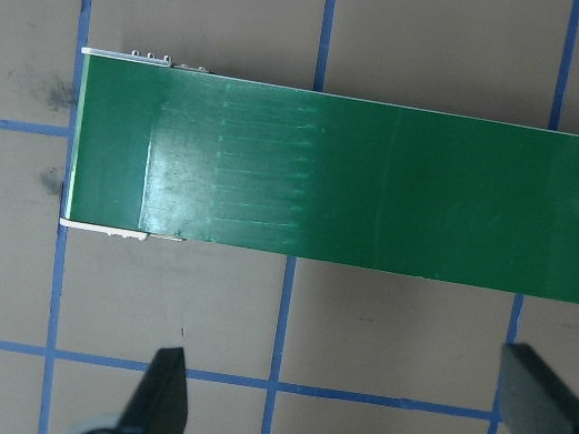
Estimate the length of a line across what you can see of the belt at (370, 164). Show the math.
Physical span ≈ 14.6 cm
Opposite edges: (354, 266), (380, 104)
Apparent span = sqrt((380 - 354)^2 + (266 - 104)^2) = 164 px
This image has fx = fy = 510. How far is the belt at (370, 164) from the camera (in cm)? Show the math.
Depth = focal length * physical span / apparent span = 510 * 14.6 / 164 = 45.4 cm
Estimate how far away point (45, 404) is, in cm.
55.3
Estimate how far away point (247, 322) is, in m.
0.54
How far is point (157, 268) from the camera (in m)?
0.54
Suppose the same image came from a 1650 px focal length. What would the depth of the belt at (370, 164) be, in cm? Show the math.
Depth = focal length * physical span / apparent span = 1650 * 14.6 / 164 = 146.9 cm
